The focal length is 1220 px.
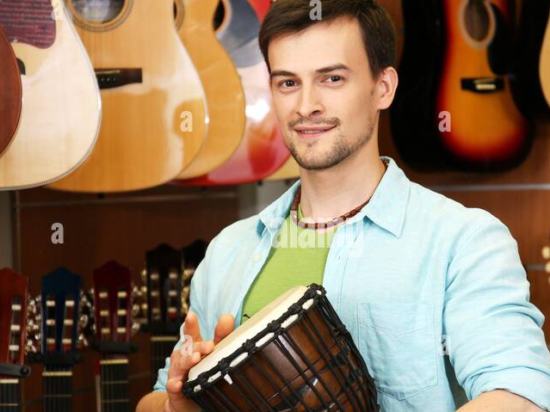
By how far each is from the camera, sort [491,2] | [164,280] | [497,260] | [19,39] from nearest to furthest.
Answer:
[497,260]
[19,39]
[164,280]
[491,2]

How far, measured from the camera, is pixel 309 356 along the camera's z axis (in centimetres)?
170

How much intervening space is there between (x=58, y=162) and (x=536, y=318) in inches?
55.8

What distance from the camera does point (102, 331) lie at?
10.7 ft

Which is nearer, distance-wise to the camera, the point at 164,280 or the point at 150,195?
the point at 164,280

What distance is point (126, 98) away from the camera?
315 cm

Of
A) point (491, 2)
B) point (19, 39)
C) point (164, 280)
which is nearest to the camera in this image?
point (19, 39)

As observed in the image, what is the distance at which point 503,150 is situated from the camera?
407cm

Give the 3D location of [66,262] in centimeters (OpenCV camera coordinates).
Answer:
(-64, 17, 375)

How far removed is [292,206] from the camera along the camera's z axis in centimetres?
202

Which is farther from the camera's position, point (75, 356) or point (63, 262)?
point (63, 262)

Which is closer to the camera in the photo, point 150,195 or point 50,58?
point 50,58

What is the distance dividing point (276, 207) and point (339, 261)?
19 cm

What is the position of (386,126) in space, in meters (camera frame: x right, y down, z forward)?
(0.41, -0.29, 4.46)

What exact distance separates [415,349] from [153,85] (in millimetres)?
1553

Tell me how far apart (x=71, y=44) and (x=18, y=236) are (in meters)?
0.84

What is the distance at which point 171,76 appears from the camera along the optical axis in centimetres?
319

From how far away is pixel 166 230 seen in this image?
4201 mm

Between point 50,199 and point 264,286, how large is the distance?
6.14 feet

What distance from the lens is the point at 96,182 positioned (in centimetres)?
314

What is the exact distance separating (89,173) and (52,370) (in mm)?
509

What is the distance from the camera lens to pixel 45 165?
2.82m

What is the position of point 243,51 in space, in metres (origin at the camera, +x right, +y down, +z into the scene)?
(-0.09, -0.45, 3.57)
